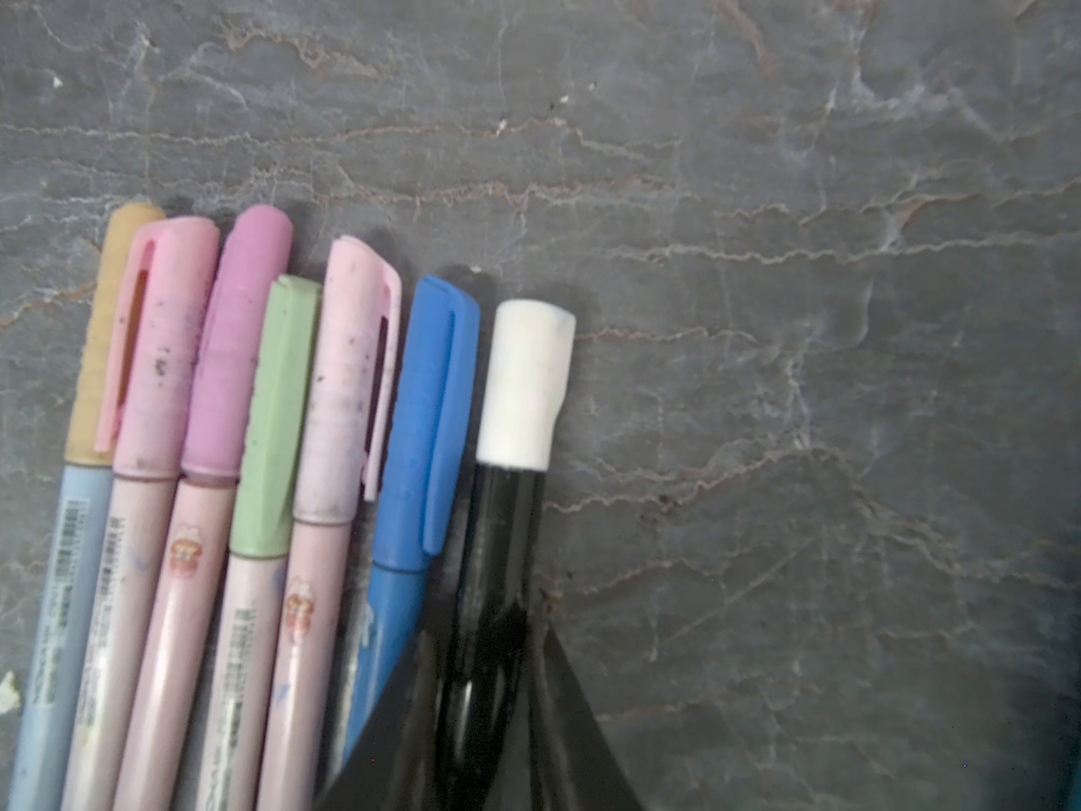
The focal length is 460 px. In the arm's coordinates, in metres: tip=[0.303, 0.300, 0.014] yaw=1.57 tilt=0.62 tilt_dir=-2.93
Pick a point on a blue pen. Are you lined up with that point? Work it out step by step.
Blue pen: pixel (432, 407)
Where the gripper would land if lowered vertically: (476, 655)
Offset right in the image ≈ -0.007 m
Offset up in the image ≈ 0.048 m
Image right, in the arm's axes = (cos(yaw), sin(yaw)) = (cos(1.57), sin(1.57)) = (0.001, 1.000)
Image up, in the arm's axes = (-sin(yaw), cos(yaw)) = (-1.000, 0.001)
Move = offset right × image right + offset up × image up = -0.007 × (0.001, 1.000) + 0.048 × (-1.000, 0.001) = (-0.048, -0.007) m
Target = tip + move = (0.303, 0.300) + (-0.048, -0.007) = (0.255, 0.293) m
Distance to move = √((-0.048)² + (-0.007)²) = 0.049 m
Lined up (within 0.02 m)? 0.049 ≥ 0.02, so no
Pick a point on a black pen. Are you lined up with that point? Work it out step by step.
Black pen: pixel (532, 345)
Where the gripper would land if lowered vertically: (476, 655)
Offset right in the image ≈ 0.013 m
Offset up in the image ≈ 0.059 m
Image right, in the arm's axes = (cos(yaw), sin(yaw)) = (cos(1.57), sin(1.57)) = (0.001, 1.000)
Image up, in the arm's axes = (-sin(yaw), cos(yaw)) = (-1.000, 0.001)
Move = offset right × image right + offset up × image up = 0.013 × (0.001, 1.000) + 0.059 × (-1.000, 0.001) = (-0.059, 0.013) m
Target = tip + move = (0.303, 0.300) + (-0.059, 0.013) = (0.244, 0.313) m
Distance to move = √((-0.059)² + 0.013²) = 0.060 m
Lined up (within 0.02 m)? 0.060 ≥ 0.02, so no
